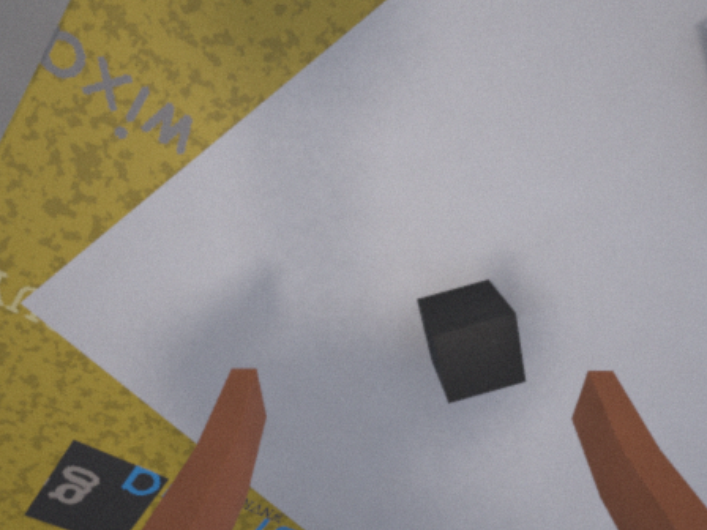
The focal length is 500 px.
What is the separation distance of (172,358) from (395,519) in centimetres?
16.2

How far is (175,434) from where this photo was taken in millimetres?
262

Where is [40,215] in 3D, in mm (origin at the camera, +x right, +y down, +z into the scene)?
(-129, -20, 217)

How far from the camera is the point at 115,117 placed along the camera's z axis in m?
0.205

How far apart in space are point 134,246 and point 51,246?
0.035m

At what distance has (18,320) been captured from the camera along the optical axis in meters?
0.234

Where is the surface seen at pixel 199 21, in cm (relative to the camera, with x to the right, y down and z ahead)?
(-5.7, -9.1, 19.5)

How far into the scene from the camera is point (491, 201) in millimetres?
225

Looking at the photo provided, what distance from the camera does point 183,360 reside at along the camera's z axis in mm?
244

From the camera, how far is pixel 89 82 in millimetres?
200

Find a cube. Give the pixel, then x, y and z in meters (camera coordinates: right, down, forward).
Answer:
[472,339], at (0.051, 0.032, 0.209)

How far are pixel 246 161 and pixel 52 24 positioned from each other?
0.802 metres

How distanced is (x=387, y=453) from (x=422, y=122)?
0.176 metres

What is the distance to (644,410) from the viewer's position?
0.277 m

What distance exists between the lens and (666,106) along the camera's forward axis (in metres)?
0.215
